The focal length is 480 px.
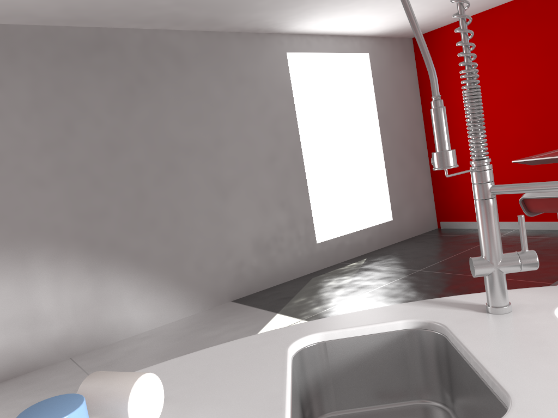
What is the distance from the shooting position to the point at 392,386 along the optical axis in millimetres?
1033

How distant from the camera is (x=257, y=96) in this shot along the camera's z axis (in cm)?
494

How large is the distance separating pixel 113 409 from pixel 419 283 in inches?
153

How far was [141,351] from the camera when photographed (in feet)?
12.1

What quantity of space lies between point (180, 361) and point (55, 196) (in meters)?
3.21

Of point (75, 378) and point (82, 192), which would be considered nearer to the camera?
point (75, 378)

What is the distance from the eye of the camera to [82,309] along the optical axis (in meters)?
3.88

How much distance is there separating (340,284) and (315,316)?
0.88 metres

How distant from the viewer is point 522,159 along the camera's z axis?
331 cm

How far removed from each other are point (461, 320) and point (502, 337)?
11 centimetres

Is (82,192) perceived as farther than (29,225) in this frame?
Yes

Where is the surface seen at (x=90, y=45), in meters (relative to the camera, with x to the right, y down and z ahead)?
(-1.55, -1.34, 3.96)

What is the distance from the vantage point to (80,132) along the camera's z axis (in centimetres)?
390

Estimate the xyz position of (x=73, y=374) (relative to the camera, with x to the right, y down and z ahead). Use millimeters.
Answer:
(-1471, 1186, 3465)

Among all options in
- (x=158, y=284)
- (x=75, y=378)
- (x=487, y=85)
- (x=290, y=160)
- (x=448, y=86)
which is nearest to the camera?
(x=75, y=378)

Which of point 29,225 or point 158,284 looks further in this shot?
point 158,284

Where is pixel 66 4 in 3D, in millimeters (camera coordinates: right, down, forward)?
(-1502, -1452, 3420)

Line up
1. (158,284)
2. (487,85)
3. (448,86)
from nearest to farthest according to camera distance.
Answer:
(158,284) < (487,85) < (448,86)

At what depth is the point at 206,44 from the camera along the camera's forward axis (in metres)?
4.61

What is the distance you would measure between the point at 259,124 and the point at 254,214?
0.93 metres

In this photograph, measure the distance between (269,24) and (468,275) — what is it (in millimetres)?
3017

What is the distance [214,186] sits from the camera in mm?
4622

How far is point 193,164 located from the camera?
14.7ft
